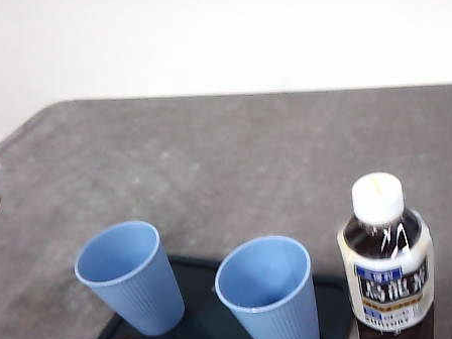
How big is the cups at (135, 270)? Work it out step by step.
True size ≈ 12.1 cm
Endpoints: (96, 235), (183, 313)
Size in pixels = √((183 - 96)² + (313 - 235)²) = 117 px
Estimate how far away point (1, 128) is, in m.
1.081
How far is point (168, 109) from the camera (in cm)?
85.9
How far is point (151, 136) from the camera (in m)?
0.800
